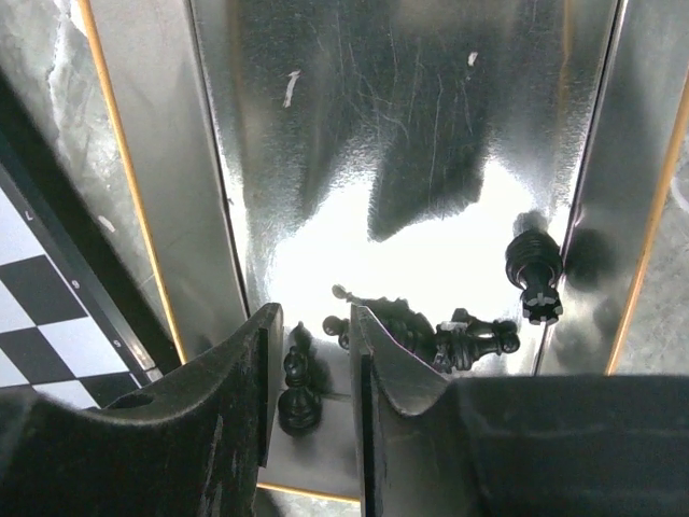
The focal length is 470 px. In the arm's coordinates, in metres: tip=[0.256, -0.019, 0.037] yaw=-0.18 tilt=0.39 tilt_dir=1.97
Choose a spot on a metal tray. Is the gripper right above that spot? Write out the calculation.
Metal tray: pixel (354, 135)
Where the gripper would land: (335, 267)
Gap right in the picture ≈ 0.006 m
Gap up in the picture ≈ 0.050 m
Picture right, in the arm's axes = (cos(yaw), sin(yaw)) = (cos(-0.18), sin(-0.18)) = (0.984, -0.179)
Picture up, in the arm's axes = (-sin(yaw), cos(yaw)) = (0.179, 0.984)
Move = gap right × picture right + gap up × picture up = 0.006 × (0.984, -0.179) + 0.050 × (0.179, 0.984) = (0.015, 0.048) m
New position = tip + move = (0.256, -0.019) + (0.015, 0.048) = (0.271, 0.029) m
Distance to move = √(0.015² + 0.048²) = 0.050 m
Lined up (within 0.02 m)? 0.050 ≥ 0.02, so no
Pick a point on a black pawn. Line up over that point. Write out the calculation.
Black pawn: pixel (300, 401)
Where the gripper would land: (335, 267)
Gap right in the picture ≈ -0.012 m
Gap up in the picture ≈ -0.062 m
Picture right, in the arm's axes = (cos(yaw), sin(yaw)) = (cos(-0.18), sin(-0.18)) = (0.984, -0.179)
Picture up, in the arm's axes = (-sin(yaw), cos(yaw)) = (0.179, 0.984)
Move = gap right × picture right + gap up × picture up = -0.012 × (0.984, -0.179) + (-0.062) × (0.179, 0.984) = (-0.023, -0.059) m
New position = tip + move = (0.256, -0.019) + (-0.023, -0.059) = (0.233, -0.078) m
Distance to move = √((-0.023)² + (-0.059)²) = 0.063 m
Lined up to begin with (within 0.02 m)? 0.063 ≥ 0.02, so no
